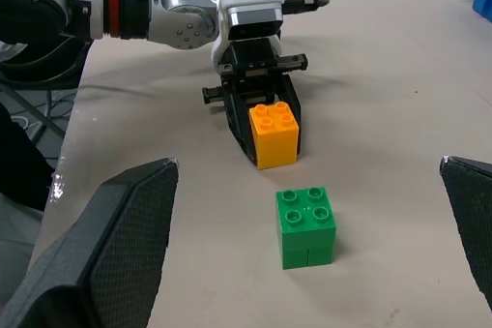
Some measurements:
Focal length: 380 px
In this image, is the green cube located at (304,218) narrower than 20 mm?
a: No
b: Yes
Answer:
a
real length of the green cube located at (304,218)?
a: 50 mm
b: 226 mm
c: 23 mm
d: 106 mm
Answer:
a
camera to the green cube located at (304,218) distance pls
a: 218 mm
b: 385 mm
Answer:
a
